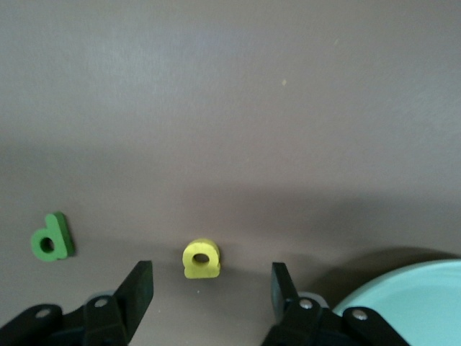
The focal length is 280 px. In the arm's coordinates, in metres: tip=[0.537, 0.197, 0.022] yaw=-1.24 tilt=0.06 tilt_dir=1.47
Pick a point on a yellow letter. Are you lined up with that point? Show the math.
Yellow letter: pixel (202, 259)
Spot straight below the gripper: (217, 260)
Error right in the picture ≈ -0.011 m
Error up in the picture ≈ -0.001 m
Picture right, in the arm's axes = (cos(yaw), sin(yaw)) = (cos(-1.24), sin(-1.24)) = (0.325, -0.946)
Picture up, in the arm's axes = (-sin(yaw), cos(yaw)) = (0.946, 0.325)
Move = error right * picture right + error up * picture up = -0.011 * (0.325, -0.946) + (-0.001) * (0.946, 0.325) = (-0.005, 0.010) m
Goal = tip + move = (0.537, 0.197) + (-0.005, 0.010) = (0.532, 0.207) m
Length of the move = sqrt((-0.005)^2 + 0.010^2) = 0.011 m
Lined up (within 0.02 m)? 0.011 < 0.02, so yes
